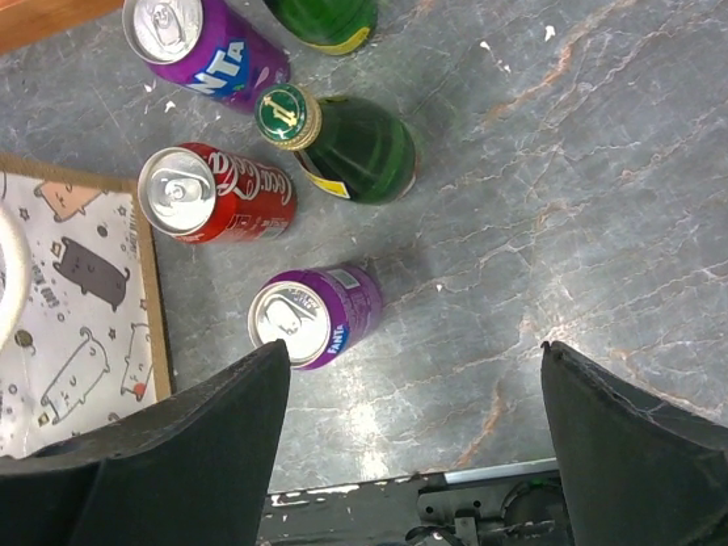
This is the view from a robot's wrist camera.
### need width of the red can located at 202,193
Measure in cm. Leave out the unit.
5.9

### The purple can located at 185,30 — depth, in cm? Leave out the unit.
30.5

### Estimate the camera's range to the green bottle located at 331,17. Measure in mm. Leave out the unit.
331

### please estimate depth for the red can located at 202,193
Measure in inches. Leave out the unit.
12.4

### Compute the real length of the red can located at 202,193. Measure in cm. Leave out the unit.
11.4

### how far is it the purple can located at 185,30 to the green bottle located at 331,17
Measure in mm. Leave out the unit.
90

